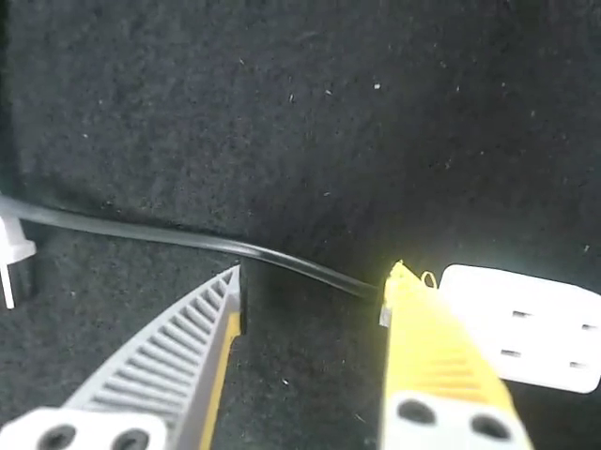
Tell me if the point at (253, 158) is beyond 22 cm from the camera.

Nope.

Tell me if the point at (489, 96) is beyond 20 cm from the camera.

Nope.

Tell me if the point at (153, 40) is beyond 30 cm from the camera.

Nope.

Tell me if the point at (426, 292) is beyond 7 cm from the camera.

Yep.

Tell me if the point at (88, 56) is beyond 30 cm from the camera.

Nope.

